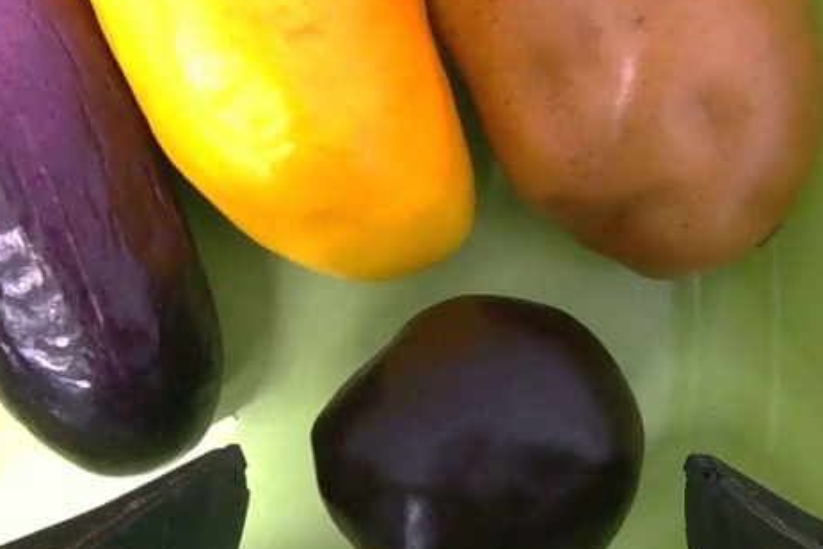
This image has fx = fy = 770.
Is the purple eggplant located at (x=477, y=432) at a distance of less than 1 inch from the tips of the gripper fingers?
yes

